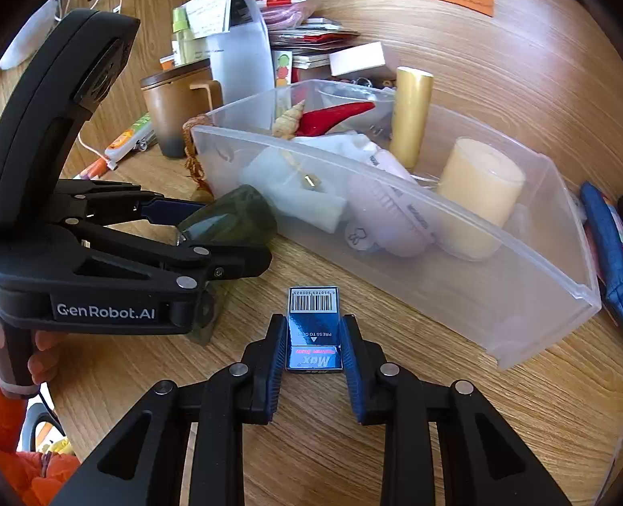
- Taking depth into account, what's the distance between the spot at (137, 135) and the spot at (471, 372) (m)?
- 0.470 meters
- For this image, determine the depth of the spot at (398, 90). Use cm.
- 14.6 centimeters
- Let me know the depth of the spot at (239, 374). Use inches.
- 2.8 inches
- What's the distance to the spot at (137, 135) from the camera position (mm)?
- 281 millimeters
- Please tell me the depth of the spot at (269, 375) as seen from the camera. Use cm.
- 7.4 centimeters
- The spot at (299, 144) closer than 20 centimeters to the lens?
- Yes
